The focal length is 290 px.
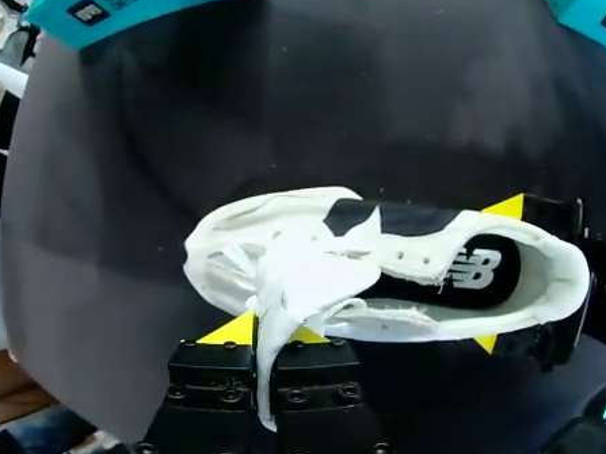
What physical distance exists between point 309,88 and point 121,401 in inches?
17.93

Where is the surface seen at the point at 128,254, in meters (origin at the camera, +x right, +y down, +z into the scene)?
(-0.196, 0.035, 0.282)

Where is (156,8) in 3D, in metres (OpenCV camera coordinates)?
(-0.188, -0.294, 0.265)

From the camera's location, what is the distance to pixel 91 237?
0.958 feet

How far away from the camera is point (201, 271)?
0.675 feet

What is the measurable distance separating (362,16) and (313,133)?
0.492ft

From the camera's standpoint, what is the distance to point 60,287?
0.995 ft

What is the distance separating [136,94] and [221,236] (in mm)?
238

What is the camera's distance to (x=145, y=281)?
0.277 metres

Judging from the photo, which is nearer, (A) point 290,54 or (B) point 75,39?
(A) point 290,54

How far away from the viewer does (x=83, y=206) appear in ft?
0.972

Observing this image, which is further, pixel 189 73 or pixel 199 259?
pixel 189 73

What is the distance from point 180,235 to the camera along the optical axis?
271mm

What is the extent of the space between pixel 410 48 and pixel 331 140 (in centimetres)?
13.4

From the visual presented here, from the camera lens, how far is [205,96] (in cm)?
26.9

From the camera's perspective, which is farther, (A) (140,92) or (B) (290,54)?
(A) (140,92)

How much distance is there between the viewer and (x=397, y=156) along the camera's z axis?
9.44 inches
